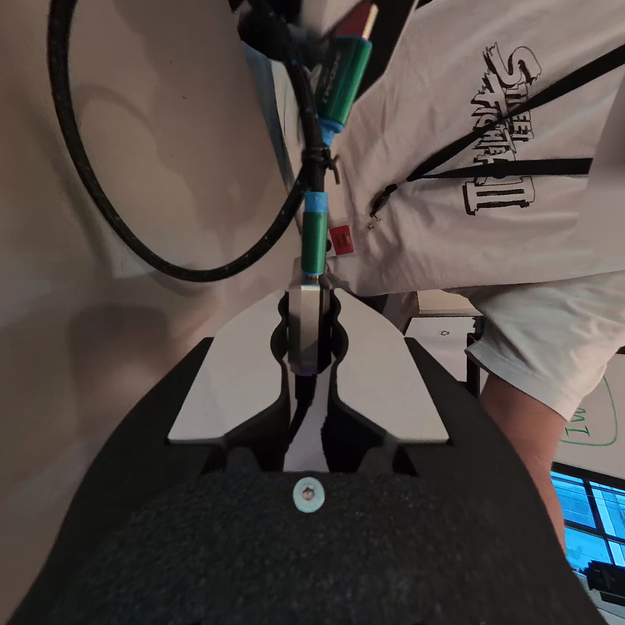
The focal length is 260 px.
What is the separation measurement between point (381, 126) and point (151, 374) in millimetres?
404

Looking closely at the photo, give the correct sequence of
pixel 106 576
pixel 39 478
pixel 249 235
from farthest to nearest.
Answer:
pixel 249 235, pixel 39 478, pixel 106 576

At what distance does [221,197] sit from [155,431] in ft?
0.677

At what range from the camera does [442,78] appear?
31.4cm

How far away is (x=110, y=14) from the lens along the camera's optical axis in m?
0.159

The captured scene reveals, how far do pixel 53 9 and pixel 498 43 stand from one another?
39.7 cm

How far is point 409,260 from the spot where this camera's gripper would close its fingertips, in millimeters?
314

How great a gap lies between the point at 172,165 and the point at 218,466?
205 millimetres

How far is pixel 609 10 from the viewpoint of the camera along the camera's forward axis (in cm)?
25.2

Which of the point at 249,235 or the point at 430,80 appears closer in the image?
the point at 249,235

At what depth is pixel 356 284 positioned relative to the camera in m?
0.512

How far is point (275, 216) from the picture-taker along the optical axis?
10.94 inches

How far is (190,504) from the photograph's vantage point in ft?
0.156

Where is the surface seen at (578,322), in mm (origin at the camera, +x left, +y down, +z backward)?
(-305, 12, -300)

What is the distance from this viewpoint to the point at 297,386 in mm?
125

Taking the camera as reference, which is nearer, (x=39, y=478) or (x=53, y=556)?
(x=53, y=556)

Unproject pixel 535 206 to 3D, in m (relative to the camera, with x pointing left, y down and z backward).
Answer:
(-0.267, -0.127, -0.313)

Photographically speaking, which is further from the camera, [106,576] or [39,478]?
[39,478]

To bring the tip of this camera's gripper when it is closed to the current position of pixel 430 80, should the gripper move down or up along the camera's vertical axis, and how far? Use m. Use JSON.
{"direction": "up", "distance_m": 0.273}

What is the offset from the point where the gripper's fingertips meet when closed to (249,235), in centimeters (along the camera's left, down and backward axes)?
(5.8, -6.3, -10.4)

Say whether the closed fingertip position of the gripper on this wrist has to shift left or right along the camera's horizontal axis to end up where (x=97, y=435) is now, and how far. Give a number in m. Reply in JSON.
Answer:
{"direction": "left", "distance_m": 0.120}

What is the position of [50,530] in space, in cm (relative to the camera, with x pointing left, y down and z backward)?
(13.1, 10.9, -13.1)

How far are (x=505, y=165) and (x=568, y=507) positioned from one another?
557.0 cm

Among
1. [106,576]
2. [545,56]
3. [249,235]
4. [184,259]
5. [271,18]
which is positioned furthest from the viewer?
[545,56]

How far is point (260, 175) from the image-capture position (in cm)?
26.2

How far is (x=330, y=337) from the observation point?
0.117m

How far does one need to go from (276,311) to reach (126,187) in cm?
14.0
